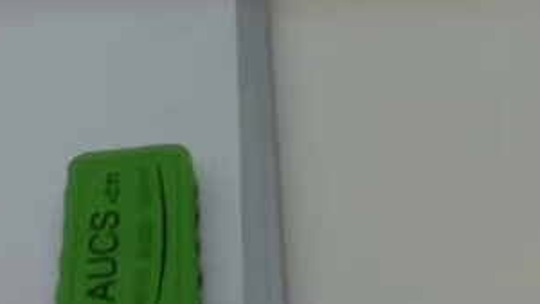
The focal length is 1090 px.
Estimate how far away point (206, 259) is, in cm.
48.3
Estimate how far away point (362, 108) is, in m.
0.548
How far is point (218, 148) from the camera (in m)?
0.529
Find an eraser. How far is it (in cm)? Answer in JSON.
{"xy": [132, 258], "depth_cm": 45.5}
